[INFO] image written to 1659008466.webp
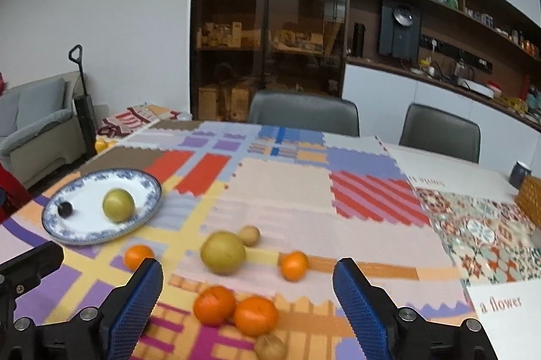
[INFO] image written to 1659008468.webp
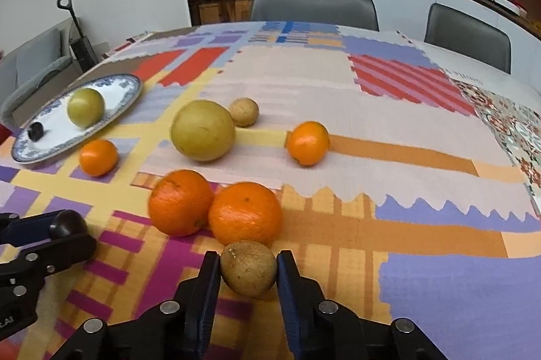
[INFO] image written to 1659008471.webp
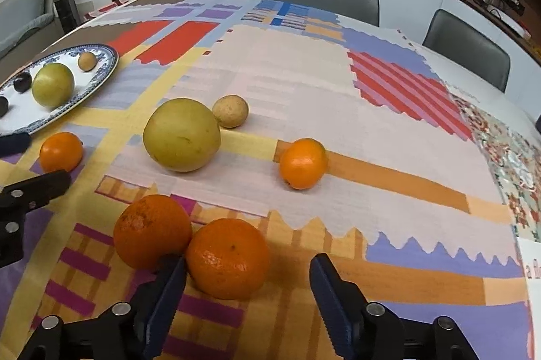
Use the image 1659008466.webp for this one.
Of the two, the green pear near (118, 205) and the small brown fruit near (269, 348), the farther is the green pear.
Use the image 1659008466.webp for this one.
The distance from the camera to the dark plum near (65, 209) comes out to 34.1 centimeters.
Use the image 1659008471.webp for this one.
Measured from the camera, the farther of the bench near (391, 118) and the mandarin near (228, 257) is the bench.
